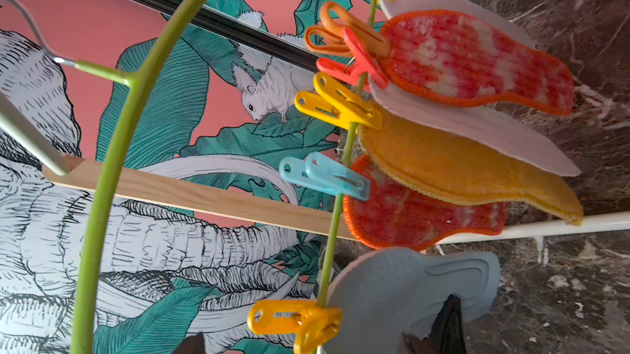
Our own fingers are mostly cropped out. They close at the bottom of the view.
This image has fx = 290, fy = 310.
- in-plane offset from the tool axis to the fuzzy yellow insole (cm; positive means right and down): 10, -1
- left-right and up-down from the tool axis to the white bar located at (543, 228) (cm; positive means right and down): 23, 8
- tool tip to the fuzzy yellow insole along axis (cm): 12
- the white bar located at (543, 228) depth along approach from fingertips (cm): 17
